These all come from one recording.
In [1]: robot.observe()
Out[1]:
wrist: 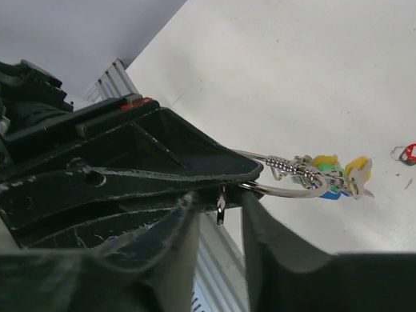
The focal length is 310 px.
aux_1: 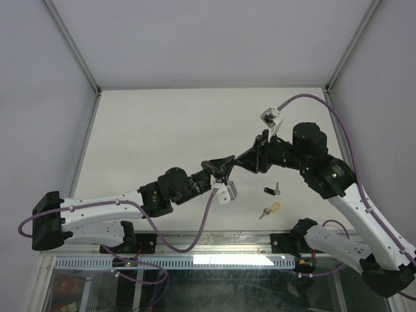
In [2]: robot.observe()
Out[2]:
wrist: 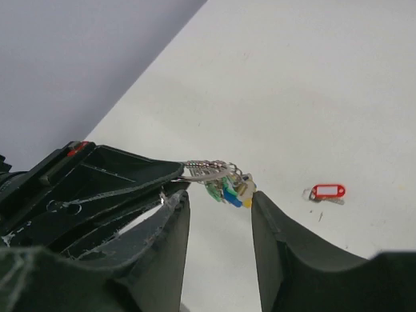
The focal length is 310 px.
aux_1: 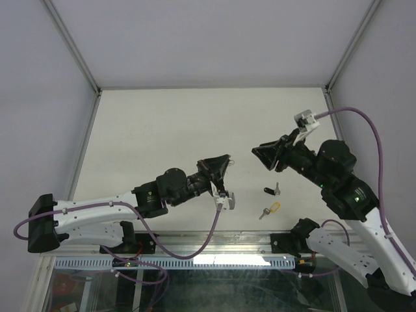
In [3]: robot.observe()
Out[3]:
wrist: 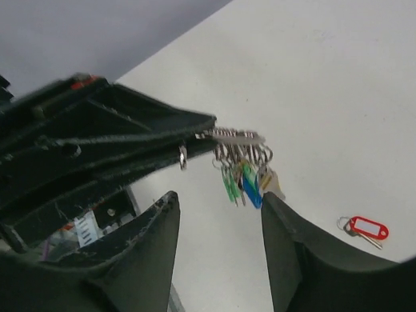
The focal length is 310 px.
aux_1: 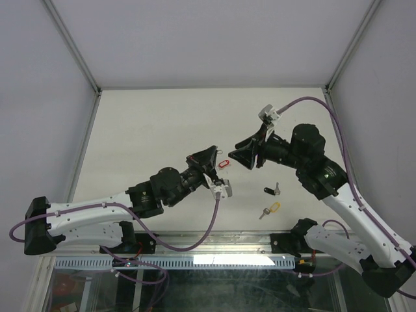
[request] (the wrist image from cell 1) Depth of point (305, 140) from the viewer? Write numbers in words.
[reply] forty-six centimetres
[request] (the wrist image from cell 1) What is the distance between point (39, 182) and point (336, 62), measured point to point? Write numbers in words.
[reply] forty-five centimetres
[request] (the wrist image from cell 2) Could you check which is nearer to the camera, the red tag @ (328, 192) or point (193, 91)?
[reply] the red tag @ (328, 192)
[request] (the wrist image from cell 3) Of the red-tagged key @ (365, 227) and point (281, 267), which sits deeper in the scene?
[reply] the red-tagged key @ (365, 227)
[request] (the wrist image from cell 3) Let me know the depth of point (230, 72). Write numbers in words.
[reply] sixty-four centimetres
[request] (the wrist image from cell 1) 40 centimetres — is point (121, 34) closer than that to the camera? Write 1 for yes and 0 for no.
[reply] 0
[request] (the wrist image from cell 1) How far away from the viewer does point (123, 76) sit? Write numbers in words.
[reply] seventy-seven centimetres
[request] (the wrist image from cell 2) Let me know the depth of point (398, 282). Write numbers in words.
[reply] three centimetres
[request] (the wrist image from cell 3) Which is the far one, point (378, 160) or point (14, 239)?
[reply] point (378, 160)
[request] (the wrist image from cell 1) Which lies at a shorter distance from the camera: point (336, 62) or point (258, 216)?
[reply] point (258, 216)
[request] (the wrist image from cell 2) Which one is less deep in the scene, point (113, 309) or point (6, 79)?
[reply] point (113, 309)
